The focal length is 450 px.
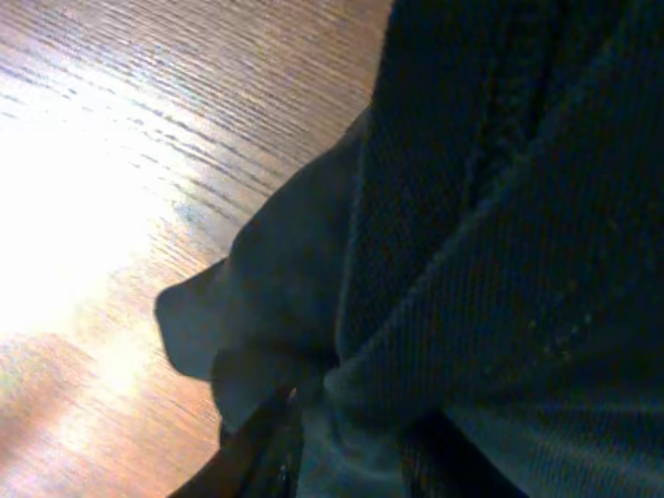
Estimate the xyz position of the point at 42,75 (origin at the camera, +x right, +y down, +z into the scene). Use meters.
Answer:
(-0.099, -0.059, 0.156)

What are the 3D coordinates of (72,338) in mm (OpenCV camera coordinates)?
(-118, 41, 208)

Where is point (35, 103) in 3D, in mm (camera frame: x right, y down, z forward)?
(-105, -52, 162)

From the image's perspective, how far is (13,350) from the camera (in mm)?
227

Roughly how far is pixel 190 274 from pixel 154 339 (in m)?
0.041

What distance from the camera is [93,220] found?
17.5cm

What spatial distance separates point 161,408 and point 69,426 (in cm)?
6.8

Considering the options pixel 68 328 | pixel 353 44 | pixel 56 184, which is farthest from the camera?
pixel 68 328

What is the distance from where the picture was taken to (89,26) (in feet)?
0.471

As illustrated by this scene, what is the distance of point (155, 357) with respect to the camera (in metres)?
0.195

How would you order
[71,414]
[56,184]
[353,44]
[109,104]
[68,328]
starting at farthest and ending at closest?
[71,414] → [68,328] → [56,184] → [109,104] → [353,44]

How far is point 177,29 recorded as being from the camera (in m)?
0.135

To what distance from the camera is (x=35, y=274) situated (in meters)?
0.198

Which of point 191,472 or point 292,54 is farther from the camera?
point 191,472

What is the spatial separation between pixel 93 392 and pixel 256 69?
0.577 ft

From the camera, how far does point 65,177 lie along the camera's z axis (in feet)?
0.560

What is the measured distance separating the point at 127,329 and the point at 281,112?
0.120 m

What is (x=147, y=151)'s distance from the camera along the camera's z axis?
0.508 feet

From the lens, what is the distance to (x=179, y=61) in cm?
13.9

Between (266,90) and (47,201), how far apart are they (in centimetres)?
10.6

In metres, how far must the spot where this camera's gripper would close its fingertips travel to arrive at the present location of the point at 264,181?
0.080

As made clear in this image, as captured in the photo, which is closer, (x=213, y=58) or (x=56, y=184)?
(x=213, y=58)

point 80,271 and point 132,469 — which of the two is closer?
point 80,271

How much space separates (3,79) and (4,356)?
14.2 cm

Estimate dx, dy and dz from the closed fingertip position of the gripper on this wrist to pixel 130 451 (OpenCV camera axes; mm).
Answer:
(-105, 68, 135)

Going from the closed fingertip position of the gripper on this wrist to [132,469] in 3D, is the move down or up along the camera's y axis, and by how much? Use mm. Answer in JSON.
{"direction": "down", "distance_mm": 81}
